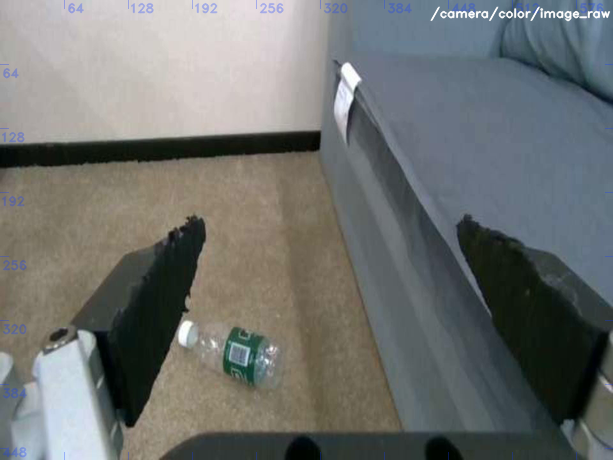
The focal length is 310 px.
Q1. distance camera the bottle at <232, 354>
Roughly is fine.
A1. 483 millimeters

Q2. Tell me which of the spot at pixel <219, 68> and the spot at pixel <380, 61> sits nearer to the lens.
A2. The spot at pixel <380, 61>

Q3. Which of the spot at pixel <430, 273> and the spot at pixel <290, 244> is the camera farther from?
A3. The spot at pixel <290, 244>

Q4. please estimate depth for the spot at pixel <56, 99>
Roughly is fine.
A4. 751 millimeters

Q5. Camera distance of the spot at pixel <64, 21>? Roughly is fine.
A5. 676 millimeters

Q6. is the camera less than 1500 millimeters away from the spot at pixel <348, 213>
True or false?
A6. True

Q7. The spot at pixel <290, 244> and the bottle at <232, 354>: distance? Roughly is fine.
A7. 272 millimeters

